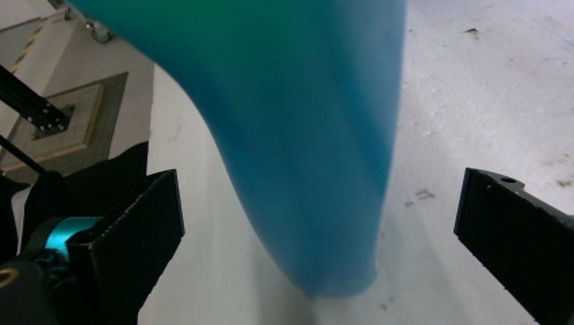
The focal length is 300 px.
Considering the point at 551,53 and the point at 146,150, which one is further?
the point at 146,150

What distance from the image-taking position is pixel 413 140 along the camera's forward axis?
6.97 inches

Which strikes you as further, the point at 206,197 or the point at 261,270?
the point at 206,197

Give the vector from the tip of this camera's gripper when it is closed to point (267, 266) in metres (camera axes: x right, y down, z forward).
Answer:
(-0.019, 0.048, 0.042)

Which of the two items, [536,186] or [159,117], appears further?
[159,117]

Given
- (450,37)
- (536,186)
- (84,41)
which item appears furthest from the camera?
(84,41)

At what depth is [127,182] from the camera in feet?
1.023

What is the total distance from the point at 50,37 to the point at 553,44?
107.40 inches

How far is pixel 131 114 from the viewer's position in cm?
135.2

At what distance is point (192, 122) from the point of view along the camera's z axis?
9.06 inches

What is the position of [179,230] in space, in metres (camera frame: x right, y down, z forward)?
(-0.038, 0.025, 0.105)

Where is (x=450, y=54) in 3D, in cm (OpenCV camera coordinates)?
(11.7, -7.7, 20.9)

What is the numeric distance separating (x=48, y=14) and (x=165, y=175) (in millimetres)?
3157

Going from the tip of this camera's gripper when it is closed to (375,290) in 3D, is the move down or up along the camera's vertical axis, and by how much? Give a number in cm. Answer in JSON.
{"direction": "down", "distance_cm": 5.3}

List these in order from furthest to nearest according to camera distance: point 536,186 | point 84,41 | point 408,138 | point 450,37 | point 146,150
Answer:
point 84,41
point 146,150
point 450,37
point 408,138
point 536,186

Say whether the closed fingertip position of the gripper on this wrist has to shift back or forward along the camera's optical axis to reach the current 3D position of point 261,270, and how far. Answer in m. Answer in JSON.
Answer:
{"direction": "forward", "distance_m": 0.042}

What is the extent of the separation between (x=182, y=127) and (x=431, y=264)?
19.0cm

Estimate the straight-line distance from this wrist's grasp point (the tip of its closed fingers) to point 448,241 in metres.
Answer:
0.081

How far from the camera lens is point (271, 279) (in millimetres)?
150

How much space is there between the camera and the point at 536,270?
0.224 ft

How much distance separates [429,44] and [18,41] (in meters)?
2.958

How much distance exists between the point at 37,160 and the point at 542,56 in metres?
1.674

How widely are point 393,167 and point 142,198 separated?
0.444 feet

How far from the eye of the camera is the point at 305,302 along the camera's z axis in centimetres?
14.0

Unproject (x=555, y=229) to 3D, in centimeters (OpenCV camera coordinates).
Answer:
(5.9, 1.5, 6.4)

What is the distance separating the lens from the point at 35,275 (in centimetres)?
5.3

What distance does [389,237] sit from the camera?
149 mm
